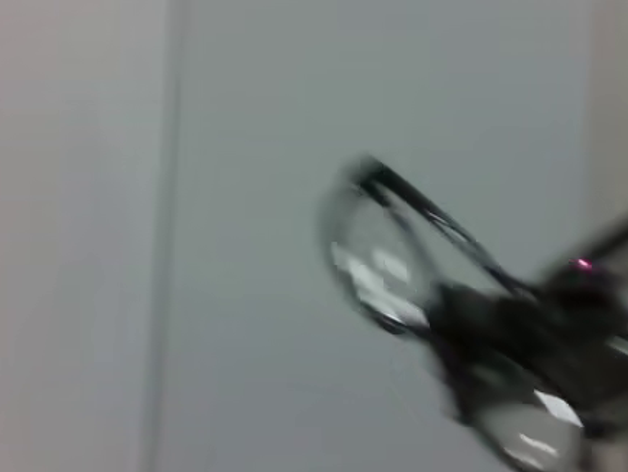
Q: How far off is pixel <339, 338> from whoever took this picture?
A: Looks like 0.820 meters.
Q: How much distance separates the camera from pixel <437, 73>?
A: About 0.832 meters from the camera.
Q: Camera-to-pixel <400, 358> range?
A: Roughly 0.809 meters from the viewpoint.
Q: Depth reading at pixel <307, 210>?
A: 0.838 meters, roughly.
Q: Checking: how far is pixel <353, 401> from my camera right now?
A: Around 0.812 meters.
